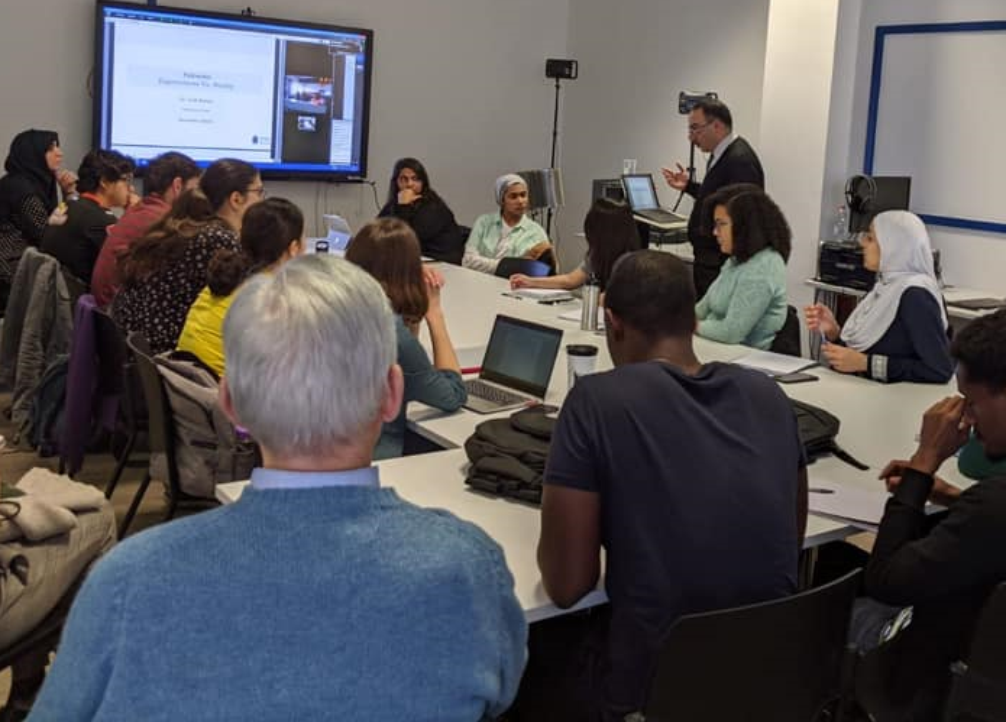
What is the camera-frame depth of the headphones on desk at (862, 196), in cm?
589.5
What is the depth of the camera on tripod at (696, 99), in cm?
667.2
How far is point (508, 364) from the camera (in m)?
3.295
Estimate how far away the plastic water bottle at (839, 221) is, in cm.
618.8
